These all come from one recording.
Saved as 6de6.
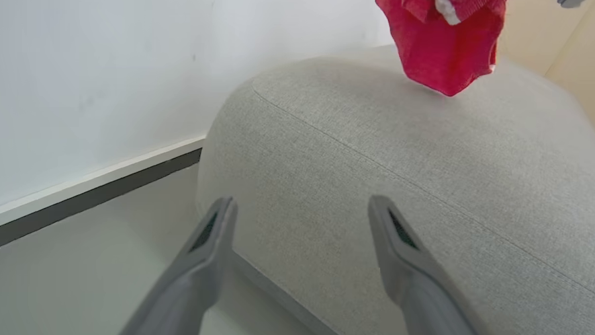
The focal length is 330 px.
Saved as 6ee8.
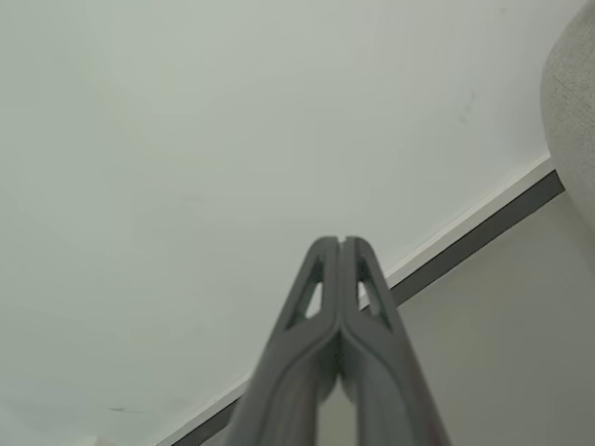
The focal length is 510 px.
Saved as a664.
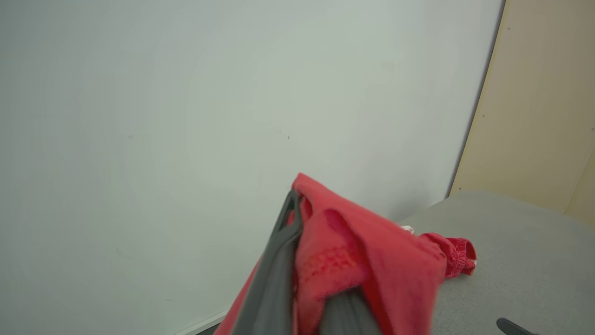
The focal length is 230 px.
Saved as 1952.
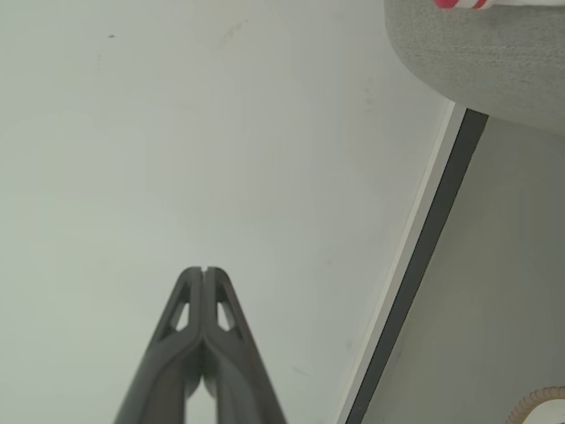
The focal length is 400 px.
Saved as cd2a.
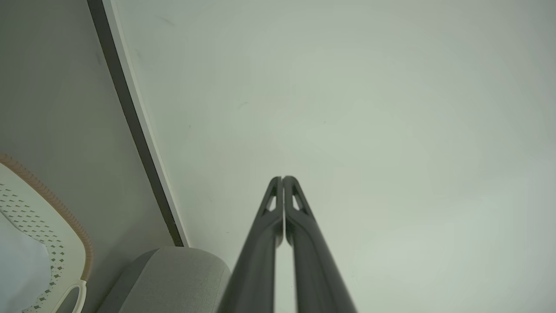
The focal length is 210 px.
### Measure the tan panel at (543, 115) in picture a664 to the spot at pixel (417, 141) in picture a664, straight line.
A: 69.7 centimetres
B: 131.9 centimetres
A

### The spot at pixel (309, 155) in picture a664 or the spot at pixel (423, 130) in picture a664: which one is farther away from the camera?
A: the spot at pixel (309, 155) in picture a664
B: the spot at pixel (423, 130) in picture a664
B

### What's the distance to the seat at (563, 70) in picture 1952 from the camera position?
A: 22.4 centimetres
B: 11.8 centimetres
A

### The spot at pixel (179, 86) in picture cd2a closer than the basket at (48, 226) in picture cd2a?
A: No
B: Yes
A

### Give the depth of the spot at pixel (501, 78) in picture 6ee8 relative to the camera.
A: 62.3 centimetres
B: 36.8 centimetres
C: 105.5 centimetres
A

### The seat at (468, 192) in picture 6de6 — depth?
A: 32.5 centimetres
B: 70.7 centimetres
A

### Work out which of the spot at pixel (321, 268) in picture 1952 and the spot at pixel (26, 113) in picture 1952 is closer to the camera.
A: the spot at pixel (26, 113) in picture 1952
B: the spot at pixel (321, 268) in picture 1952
A

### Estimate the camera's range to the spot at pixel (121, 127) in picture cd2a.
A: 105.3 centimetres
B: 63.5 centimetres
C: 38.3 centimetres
B

